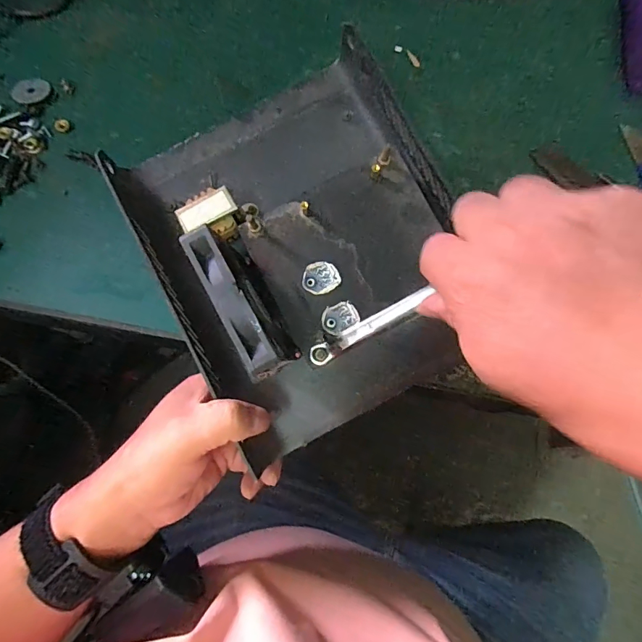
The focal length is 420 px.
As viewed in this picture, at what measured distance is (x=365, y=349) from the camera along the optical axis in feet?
0.915

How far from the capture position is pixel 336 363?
0.281m

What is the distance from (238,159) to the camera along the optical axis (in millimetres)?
297

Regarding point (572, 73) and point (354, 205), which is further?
point (572, 73)

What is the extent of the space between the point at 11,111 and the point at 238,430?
318 millimetres

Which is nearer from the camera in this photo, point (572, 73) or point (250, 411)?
point (250, 411)

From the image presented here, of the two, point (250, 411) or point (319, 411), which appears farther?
point (319, 411)

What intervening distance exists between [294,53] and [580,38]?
0.268 metres

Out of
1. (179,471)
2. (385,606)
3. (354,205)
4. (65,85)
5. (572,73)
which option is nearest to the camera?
(179,471)

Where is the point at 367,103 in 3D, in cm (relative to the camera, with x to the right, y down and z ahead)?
(3.2, -15.3, 29.2)

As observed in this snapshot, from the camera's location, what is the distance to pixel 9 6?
1.169 feet

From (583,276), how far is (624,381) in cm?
3.4

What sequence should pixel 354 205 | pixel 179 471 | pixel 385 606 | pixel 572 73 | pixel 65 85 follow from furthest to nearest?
pixel 572 73
pixel 65 85
pixel 385 606
pixel 354 205
pixel 179 471

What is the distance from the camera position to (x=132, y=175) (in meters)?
0.285

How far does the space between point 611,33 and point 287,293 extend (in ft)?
1.358

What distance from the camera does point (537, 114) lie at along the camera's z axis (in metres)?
0.358

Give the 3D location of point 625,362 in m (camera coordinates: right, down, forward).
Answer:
(0.087, 0.012, 0.119)

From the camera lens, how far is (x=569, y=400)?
12.9 centimetres

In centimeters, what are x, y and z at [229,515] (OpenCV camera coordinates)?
(-9.7, 20.5, 43.9)

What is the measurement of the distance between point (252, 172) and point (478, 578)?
474 millimetres

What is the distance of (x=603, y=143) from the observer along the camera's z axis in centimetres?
34.8

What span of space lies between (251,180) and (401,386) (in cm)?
17.6

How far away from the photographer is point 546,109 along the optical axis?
0.360 m
